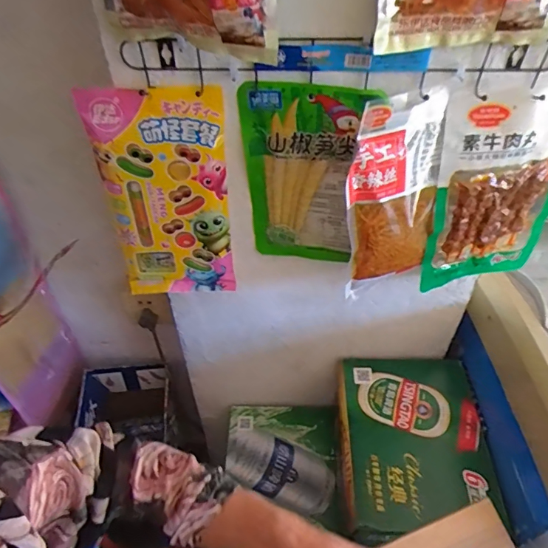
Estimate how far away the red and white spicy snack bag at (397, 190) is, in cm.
51.7
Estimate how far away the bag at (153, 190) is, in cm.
57.2
